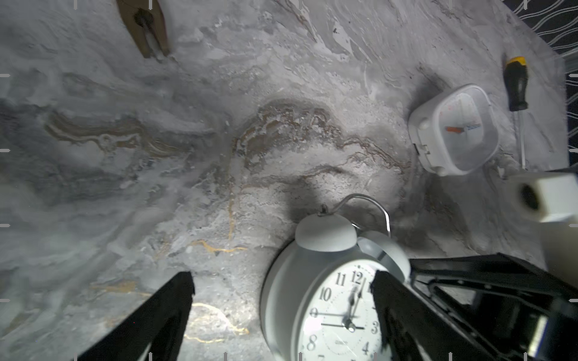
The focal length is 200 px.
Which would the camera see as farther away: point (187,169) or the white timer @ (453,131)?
The white timer @ (453,131)
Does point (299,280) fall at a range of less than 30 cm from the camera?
Yes
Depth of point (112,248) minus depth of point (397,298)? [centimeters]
6.1 cm
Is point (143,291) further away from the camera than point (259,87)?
No
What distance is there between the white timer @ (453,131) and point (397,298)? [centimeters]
24.4 cm
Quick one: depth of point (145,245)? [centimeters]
14.7 cm
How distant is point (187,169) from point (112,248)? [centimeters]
7.0 cm
